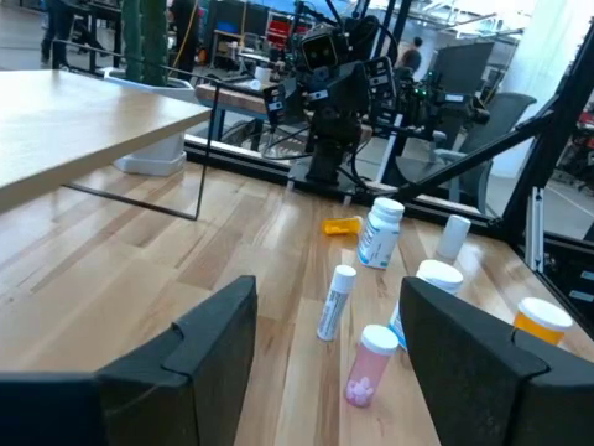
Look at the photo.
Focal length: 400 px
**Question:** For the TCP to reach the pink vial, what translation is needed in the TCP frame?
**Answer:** 4.5 centimeters to the right, 12.0 centimeters down and 14.1 centimeters forward

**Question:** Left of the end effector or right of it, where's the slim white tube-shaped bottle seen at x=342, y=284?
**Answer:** right

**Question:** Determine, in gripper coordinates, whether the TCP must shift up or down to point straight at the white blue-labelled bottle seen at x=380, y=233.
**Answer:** down

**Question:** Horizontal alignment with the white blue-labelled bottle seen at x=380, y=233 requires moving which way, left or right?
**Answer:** right

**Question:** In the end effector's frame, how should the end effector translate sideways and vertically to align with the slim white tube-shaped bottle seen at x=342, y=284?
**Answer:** 2.5 centimeters to the right and 10.9 centimeters down

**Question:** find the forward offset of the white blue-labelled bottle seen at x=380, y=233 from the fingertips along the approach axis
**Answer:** around 38.0 centimeters

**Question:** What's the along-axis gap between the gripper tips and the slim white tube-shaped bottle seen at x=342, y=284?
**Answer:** around 21.1 centimeters

